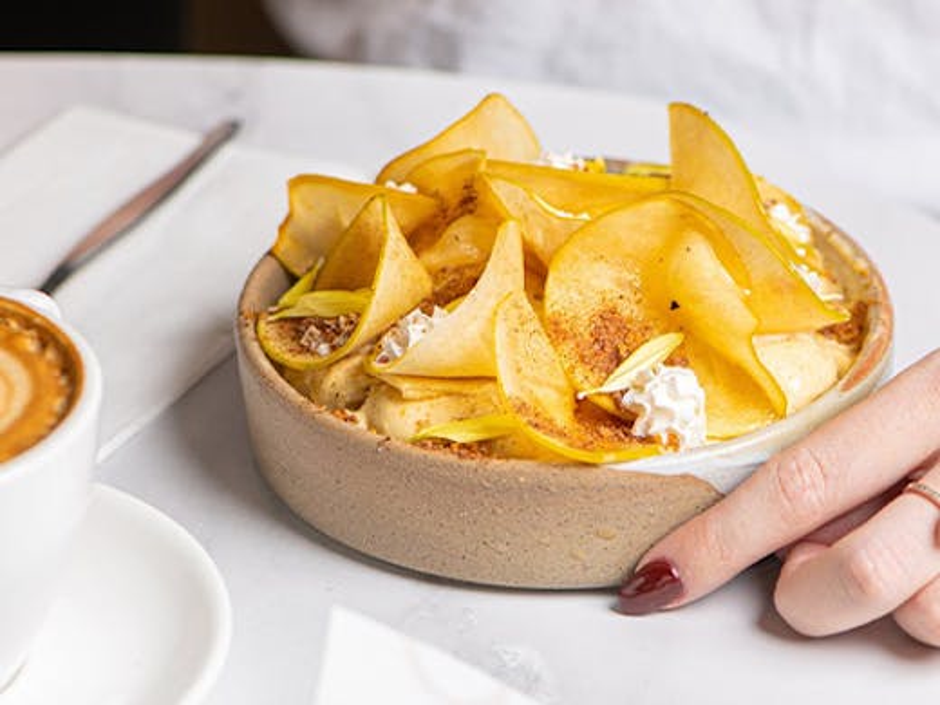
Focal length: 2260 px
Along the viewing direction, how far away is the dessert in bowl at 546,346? Roughly 51.5cm from the viewpoint.
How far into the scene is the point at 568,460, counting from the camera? The camera is 49.4cm from the point at 568,460.
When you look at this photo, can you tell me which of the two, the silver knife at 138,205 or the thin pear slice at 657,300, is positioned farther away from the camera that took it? The silver knife is the more distant one.
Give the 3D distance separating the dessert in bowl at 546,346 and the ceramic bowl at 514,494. 3.8cm or so.
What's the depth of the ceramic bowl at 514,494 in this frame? The depth is 49.6cm.
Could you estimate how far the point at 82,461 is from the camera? Maybe 45.7cm.
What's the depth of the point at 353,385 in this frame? Estimated at 52.3cm.
